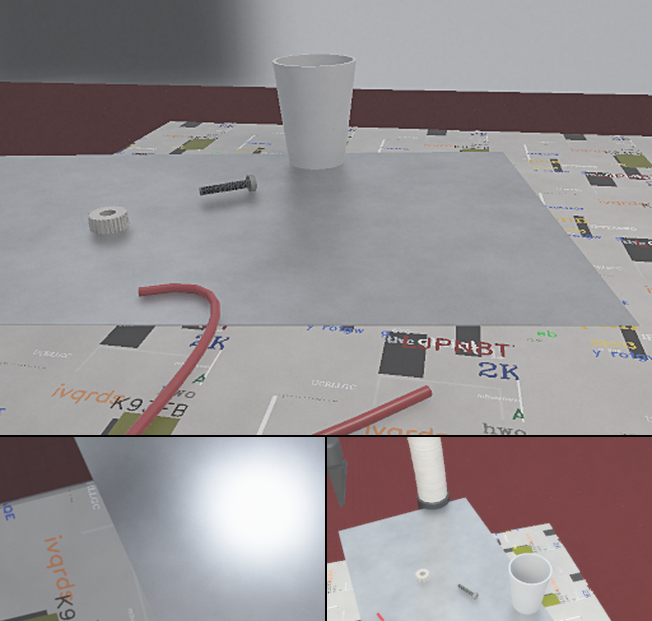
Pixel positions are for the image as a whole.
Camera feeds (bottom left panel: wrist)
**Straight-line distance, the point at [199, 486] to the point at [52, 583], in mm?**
~98 mm

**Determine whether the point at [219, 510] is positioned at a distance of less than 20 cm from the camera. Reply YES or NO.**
NO

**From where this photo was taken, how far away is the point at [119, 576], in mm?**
It's roughly 306 mm from the lens.

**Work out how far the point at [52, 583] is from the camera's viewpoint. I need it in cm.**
Maybe 30.5 cm.

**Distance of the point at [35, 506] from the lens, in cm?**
The camera is 29.8 cm from the point at [35, 506].

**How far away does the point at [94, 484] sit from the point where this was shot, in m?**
The camera is 0.298 m from the point at [94, 484].

